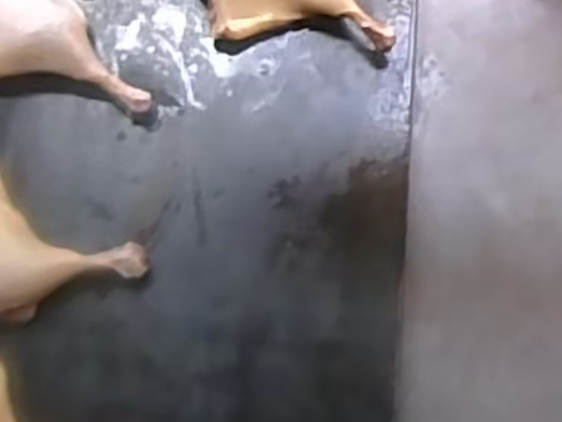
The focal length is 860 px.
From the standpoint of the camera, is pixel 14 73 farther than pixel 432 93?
No

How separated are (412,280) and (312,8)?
21.7 centimetres

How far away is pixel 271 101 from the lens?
0.63m

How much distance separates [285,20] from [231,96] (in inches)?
2.66

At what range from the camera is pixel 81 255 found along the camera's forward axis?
1.917 feet

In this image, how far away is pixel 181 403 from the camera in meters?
0.58

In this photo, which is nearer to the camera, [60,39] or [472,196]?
[60,39]

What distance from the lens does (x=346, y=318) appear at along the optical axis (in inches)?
23.37

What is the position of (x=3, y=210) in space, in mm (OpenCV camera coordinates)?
(-187, -1, 590)

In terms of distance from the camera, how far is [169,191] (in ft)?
2.00

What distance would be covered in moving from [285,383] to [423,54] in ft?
0.95

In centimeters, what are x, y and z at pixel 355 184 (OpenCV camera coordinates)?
(5.4, -2.0, 61.8)

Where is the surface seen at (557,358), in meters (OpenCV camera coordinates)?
(0.208, 0.111, 0.642)

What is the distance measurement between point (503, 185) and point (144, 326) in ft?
0.97

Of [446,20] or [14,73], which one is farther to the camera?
[446,20]

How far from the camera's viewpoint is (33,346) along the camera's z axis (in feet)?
1.91

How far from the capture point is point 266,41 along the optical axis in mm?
634

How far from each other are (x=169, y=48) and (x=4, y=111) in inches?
4.95

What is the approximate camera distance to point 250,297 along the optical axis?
0.59 metres

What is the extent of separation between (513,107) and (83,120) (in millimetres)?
337

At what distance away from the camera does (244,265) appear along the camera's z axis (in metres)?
0.60
